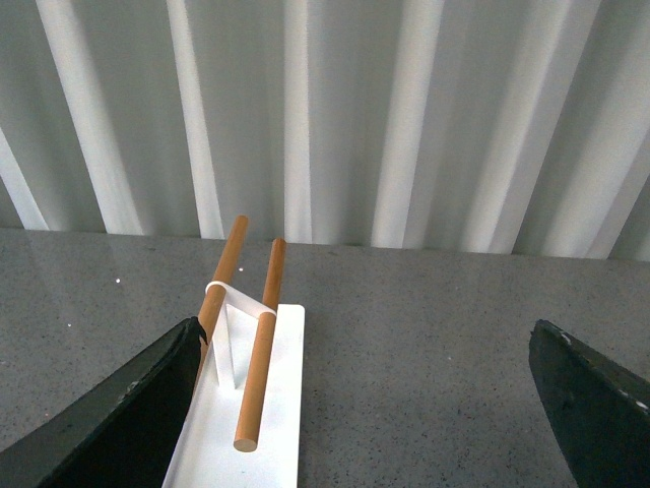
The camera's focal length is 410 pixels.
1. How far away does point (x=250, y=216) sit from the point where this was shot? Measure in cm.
67.1 centimeters
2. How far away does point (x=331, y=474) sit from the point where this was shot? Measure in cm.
34.1 centimeters
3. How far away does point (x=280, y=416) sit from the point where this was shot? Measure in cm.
38.6 centimeters
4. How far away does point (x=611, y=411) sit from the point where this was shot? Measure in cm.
7.5 centimeters
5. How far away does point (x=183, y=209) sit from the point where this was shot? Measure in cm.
68.7 centimeters
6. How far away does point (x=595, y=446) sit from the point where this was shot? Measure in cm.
7.9 centimeters
